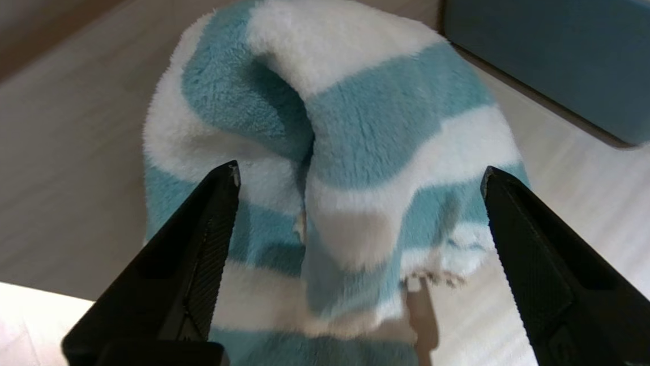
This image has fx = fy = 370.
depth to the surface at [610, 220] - 8.5in.
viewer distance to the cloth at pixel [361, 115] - 4.2in.
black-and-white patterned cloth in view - No.
